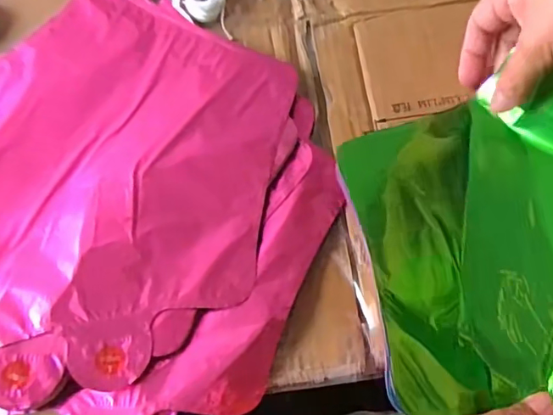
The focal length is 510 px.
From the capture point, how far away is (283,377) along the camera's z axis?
289 millimetres

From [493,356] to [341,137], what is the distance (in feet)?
0.55

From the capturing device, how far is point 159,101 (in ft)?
1.15

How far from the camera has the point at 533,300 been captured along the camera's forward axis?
28.1cm

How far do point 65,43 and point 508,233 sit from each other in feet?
1.05

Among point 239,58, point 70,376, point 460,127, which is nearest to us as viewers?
point 70,376

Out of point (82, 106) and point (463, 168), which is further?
point (82, 106)

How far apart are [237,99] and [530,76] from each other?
0.18 m

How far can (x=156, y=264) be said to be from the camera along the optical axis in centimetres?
30.9

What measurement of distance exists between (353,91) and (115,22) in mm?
170

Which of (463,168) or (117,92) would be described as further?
(117,92)

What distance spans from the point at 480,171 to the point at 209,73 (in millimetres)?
189

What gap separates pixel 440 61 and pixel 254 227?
172mm

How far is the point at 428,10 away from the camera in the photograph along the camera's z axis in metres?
0.36

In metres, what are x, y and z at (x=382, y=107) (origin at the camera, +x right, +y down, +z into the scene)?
(0.073, -0.068, 0.342)

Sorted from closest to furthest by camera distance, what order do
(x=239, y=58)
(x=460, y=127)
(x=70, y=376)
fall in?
(x=70, y=376), (x=460, y=127), (x=239, y=58)

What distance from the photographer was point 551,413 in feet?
0.83

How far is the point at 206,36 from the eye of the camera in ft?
1.22

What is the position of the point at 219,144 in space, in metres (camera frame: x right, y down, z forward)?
(-0.034, -0.039, 0.330)

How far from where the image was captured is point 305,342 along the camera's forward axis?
29.3 centimetres

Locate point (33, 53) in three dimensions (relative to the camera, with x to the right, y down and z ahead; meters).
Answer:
(-0.162, -0.104, 0.384)

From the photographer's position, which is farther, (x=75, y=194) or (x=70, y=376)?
(x=75, y=194)

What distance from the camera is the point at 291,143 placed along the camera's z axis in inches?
13.09
